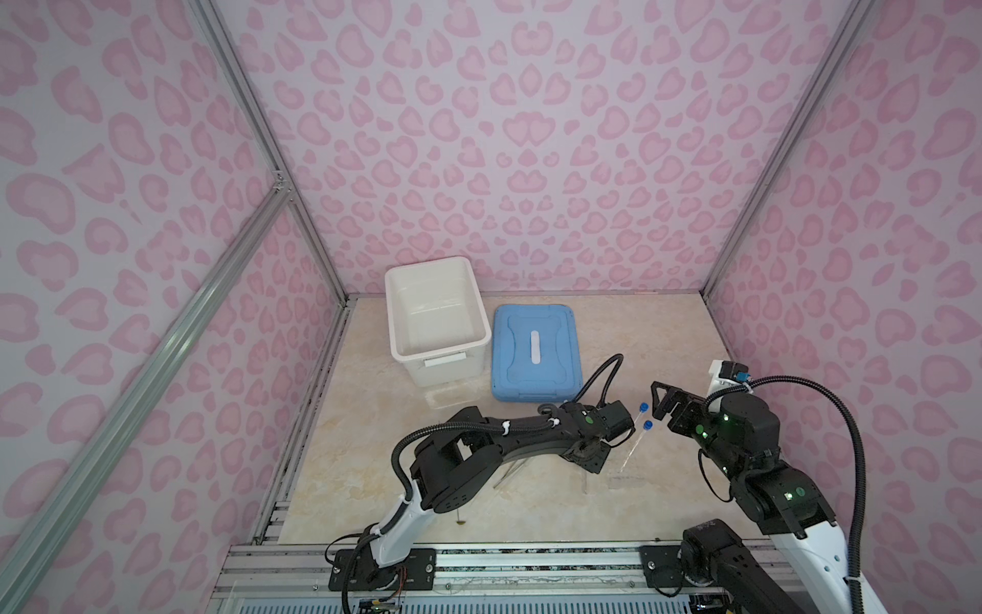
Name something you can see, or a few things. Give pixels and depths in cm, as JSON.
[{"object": "aluminium base rail", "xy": [603, 571], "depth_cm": 76.0}, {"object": "blue plastic bin lid", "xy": [534, 347], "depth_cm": 107.9}, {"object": "white plastic storage bin", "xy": [438, 324], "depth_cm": 115.8}]
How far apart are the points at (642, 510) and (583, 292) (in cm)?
66.3
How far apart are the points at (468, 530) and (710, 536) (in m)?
0.457
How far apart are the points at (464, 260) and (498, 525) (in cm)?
67.6
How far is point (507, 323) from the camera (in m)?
1.140
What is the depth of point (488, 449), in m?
0.500
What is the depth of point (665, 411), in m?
0.648
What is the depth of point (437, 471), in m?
0.517
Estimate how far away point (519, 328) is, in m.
1.131
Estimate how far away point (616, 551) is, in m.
0.781
